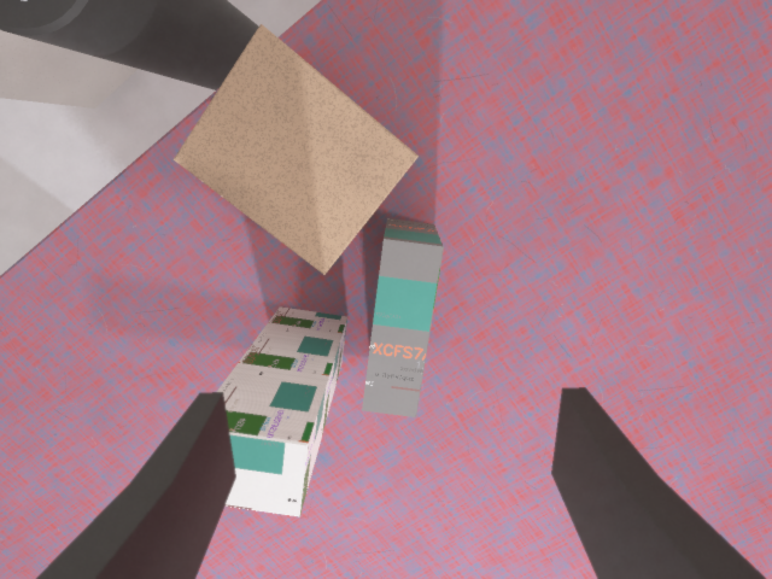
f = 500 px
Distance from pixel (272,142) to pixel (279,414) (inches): 4.9
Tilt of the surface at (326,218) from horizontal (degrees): 0
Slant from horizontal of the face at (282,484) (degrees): 0
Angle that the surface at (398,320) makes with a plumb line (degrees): 90
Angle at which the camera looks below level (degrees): 73
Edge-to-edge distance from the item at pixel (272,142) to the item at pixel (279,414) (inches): 1.8
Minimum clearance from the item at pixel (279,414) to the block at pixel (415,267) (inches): 0.7
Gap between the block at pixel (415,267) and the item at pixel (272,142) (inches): 0.5
